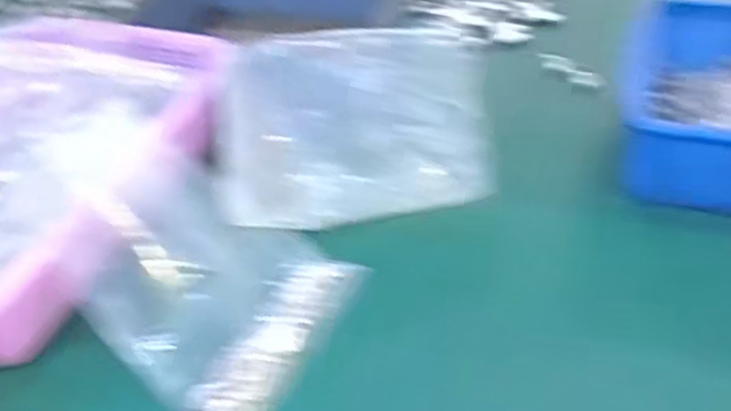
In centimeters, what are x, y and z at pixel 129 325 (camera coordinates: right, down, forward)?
(-13.2, 6.7, 38.6)

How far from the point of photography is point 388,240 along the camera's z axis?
0.498 metres

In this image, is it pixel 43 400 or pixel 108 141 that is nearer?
pixel 43 400

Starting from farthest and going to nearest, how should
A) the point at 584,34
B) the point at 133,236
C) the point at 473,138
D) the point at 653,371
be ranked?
1. the point at 584,34
2. the point at 473,138
3. the point at 653,371
4. the point at 133,236

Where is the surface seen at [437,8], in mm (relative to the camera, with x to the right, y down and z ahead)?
(73, -198, 693)

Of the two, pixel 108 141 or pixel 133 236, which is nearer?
pixel 133 236

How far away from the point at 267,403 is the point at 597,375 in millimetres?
224

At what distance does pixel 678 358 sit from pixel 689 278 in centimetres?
5.3

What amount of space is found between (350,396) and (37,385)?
19.8 centimetres

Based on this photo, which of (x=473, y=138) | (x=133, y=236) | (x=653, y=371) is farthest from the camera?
(x=473, y=138)

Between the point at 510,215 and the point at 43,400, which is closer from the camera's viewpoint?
the point at 43,400

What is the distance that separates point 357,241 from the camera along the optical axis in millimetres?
493

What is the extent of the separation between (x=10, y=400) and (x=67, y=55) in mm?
273

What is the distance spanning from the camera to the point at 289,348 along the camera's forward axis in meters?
0.406

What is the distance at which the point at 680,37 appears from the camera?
0.528 metres

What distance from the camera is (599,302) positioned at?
47.7 cm

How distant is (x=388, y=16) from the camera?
681 mm

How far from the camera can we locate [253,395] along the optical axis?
0.385 meters

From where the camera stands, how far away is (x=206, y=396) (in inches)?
15.02

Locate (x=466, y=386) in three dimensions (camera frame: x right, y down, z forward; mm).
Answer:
(71, 127, 486)

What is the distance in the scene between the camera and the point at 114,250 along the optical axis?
1.339 feet

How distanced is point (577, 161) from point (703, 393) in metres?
0.173

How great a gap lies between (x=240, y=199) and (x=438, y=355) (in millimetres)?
180
